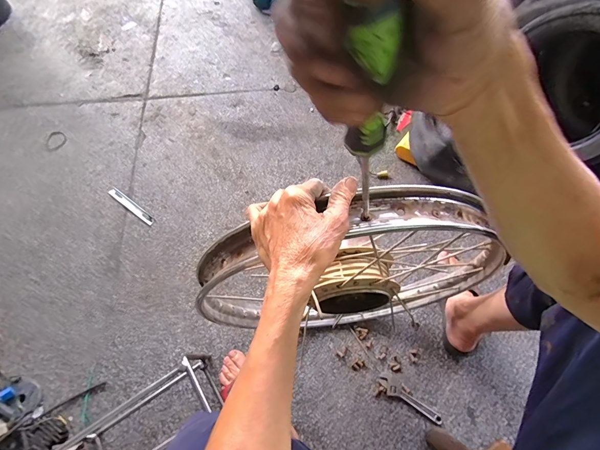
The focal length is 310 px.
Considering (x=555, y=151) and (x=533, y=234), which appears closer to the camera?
(x=555, y=151)

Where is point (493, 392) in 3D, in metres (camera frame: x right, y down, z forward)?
(0.421, 0.366, 0.676)

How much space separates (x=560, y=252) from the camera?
0.754 ft

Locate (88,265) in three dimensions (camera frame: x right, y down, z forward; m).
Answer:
(-0.525, 0.100, 0.772)

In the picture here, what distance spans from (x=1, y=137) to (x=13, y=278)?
19.33 inches

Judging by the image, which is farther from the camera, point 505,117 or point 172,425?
point 172,425

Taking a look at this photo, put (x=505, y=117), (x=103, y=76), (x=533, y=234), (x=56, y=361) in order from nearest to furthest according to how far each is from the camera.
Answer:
(x=505, y=117) < (x=533, y=234) < (x=56, y=361) < (x=103, y=76)

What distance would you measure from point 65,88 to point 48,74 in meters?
0.106

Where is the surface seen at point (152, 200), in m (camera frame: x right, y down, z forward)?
(-0.403, -0.066, 0.853)

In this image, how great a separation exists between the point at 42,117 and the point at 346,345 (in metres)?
1.143

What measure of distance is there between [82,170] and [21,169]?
176mm

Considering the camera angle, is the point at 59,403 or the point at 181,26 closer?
the point at 59,403

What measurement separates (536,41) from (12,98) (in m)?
1.562

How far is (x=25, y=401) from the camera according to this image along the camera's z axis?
62.2cm

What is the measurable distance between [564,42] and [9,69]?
5.537 ft

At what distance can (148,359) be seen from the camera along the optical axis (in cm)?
67.4

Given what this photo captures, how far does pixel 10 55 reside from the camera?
44.13 inches

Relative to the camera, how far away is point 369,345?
70.2cm

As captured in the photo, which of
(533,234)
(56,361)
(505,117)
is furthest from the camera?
(56,361)

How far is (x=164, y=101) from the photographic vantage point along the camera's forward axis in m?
1.027

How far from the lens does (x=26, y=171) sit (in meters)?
0.895

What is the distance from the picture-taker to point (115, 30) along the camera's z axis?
1194 mm

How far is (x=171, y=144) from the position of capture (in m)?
0.948
